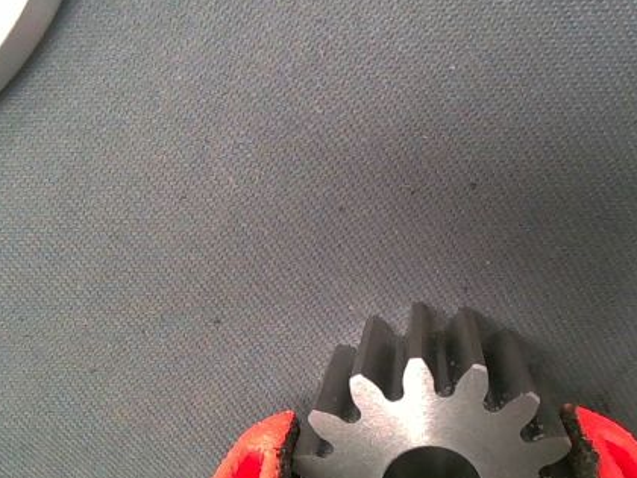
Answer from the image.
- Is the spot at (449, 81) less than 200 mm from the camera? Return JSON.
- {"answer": true}
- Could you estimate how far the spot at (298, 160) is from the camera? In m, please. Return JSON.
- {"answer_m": 0.100}
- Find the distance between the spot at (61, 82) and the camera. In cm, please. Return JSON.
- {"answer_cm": 10.4}
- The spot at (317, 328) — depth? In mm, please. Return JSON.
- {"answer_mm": 105}
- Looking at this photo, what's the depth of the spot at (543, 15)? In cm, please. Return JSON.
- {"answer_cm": 8.9}
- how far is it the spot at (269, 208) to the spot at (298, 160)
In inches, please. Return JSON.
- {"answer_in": 0.4}
